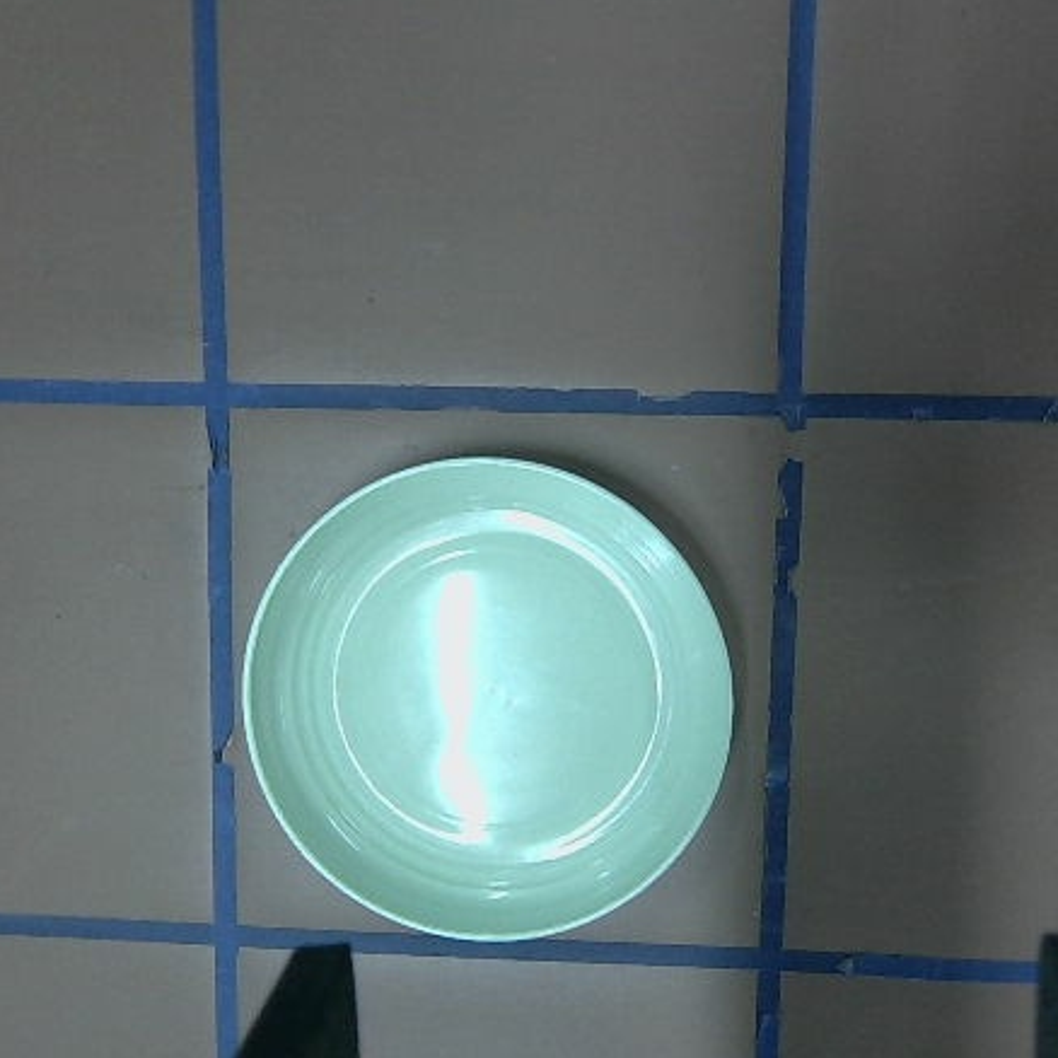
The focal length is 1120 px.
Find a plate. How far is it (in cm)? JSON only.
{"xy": [484, 692], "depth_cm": 48.2}
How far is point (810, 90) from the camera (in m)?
0.45
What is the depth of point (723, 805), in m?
0.49
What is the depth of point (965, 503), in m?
0.46
